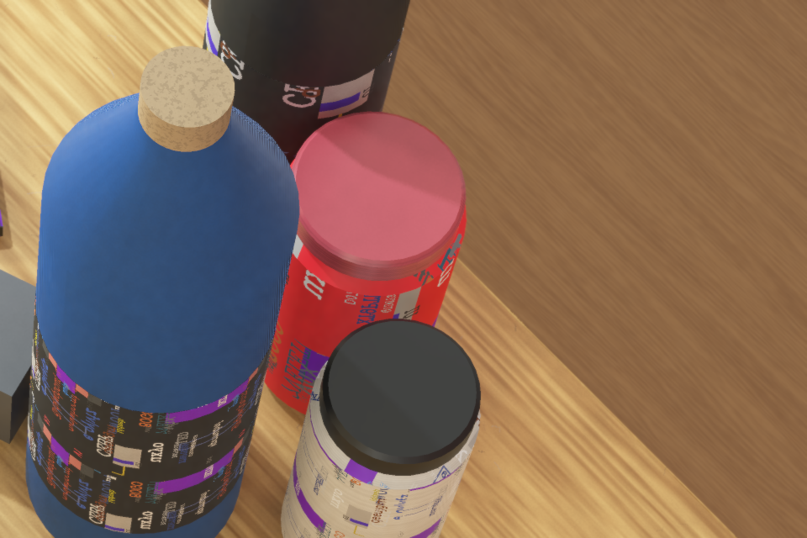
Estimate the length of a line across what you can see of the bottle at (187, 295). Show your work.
Real size ≈ 8.6 cm
Edge pixels: (36, 286), (280, 301)
Size in pixels = √((280 − 36)² + (301 − 286)²) = 244 px
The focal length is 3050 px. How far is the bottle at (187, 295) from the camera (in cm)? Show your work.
Depth = focal length × real size ÷ size in pixels = 3050 × 8.6 ÷ 244 = 107.5 cm
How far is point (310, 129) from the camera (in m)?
1.192
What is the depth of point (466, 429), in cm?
112.0
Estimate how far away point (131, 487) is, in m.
1.148
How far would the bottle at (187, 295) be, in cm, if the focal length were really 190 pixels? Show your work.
Depth = focal length × real size ÷ size in pixels = 190 × 8.6 ÷ 244 = 6.7 cm
